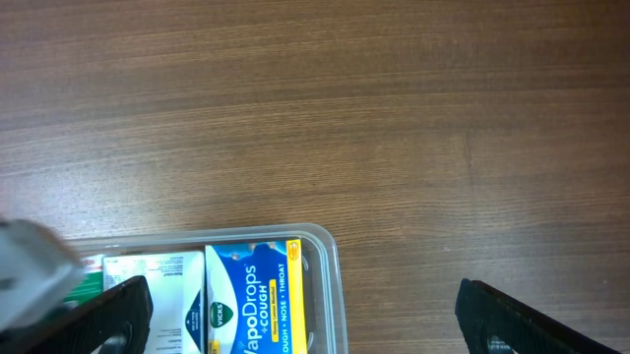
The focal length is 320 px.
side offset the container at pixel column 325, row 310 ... 1.1 centimetres to the right
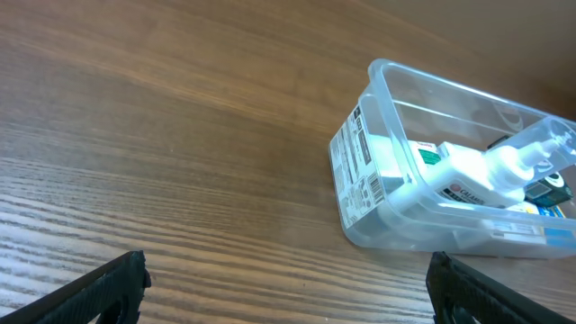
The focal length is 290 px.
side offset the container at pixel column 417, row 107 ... 12.1 centimetres to the right
